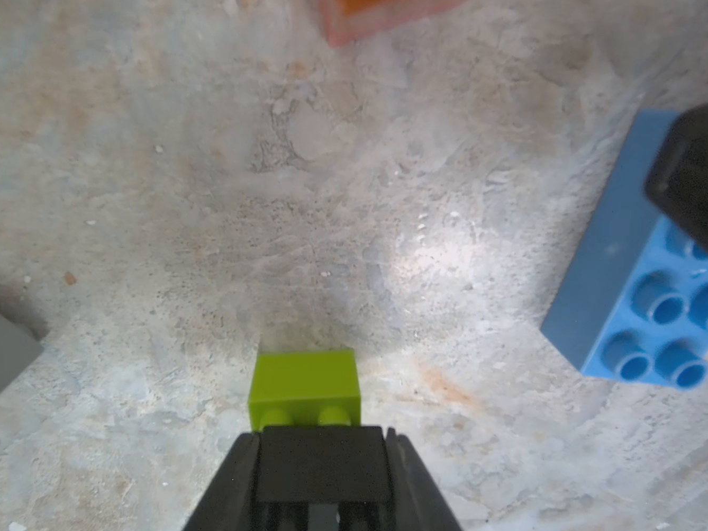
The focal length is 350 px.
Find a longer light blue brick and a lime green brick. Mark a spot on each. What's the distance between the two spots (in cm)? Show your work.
Longer light blue brick: at (629, 288), depth ≈ 8.3 cm
Lime green brick: at (303, 389), depth ≈ 9.6 cm
Difference across the image ≈ 8.2 cm
Depth difference = 9.6 - 8.3 = 1.3 cm
Total distance = √(difference across the image² + depth difference²) = √(8.2² + 1.3²) = 8.3 cm
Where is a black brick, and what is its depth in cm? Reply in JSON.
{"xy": [320, 464], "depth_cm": 7.8}
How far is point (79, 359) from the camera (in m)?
0.108
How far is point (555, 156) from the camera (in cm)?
8.9
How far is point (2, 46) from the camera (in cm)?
7.7
